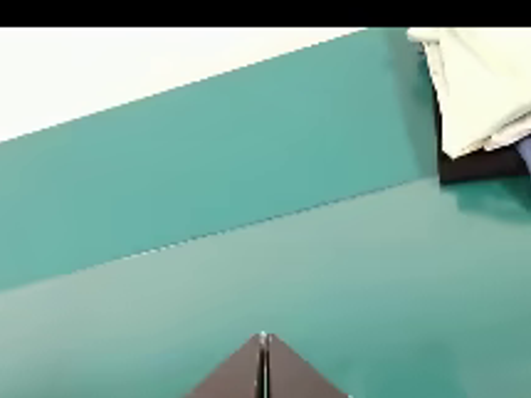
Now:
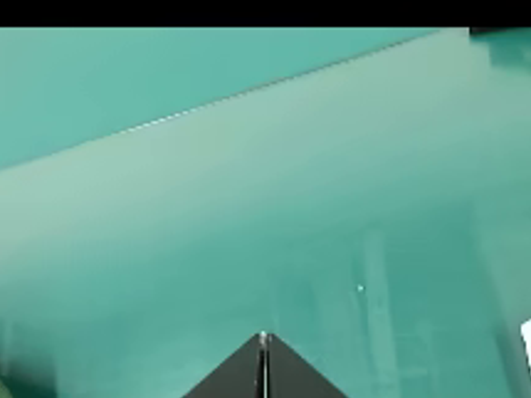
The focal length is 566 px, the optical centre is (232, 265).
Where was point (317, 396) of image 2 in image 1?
on the gripper
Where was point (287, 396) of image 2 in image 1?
on the gripper
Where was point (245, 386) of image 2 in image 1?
on the gripper
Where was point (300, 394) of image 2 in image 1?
on the gripper
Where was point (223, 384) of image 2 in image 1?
on the gripper
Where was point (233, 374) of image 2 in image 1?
on the gripper
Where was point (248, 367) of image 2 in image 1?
on the gripper
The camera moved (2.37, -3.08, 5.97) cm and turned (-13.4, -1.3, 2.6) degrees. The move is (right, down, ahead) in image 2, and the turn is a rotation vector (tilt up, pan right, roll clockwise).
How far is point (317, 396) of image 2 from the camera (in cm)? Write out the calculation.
In image 1: it moves with the camera, so can't triangulate
Depth ≈ 12.3 cm
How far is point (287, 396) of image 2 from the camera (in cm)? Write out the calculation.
In image 1: it moves with the camera, so can't triangulate
Depth ≈ 12.4 cm
